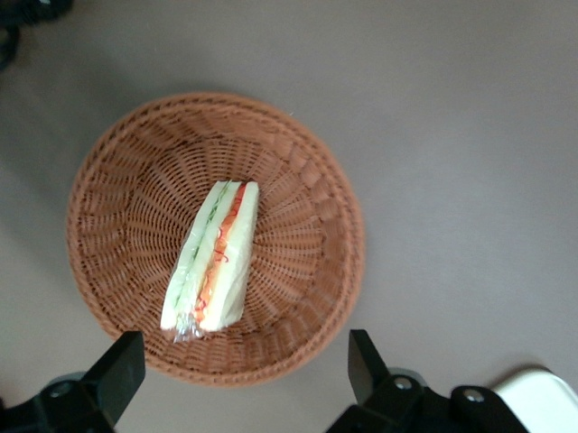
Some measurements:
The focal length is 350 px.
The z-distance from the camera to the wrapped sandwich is 11.2 inches.
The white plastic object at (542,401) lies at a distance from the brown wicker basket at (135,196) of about 19.8 inches.
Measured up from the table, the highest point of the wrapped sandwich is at 4.9 inches.
